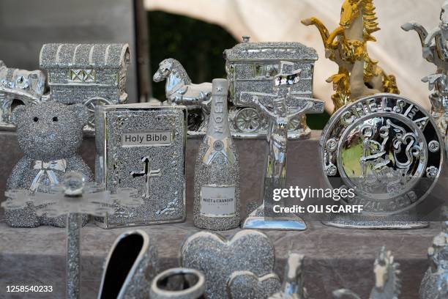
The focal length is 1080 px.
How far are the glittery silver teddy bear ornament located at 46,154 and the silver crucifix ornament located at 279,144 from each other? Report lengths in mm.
My estimate is 480 millimetres.
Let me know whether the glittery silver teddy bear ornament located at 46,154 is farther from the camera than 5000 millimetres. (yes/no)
No
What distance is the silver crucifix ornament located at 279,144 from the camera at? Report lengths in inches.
It's roughly 88.1 inches from the lens.
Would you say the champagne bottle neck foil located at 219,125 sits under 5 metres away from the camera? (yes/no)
Yes
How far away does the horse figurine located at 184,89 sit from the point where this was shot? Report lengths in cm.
Close to 234.8 centimetres.
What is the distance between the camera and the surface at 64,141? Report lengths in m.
About 2.226 metres.
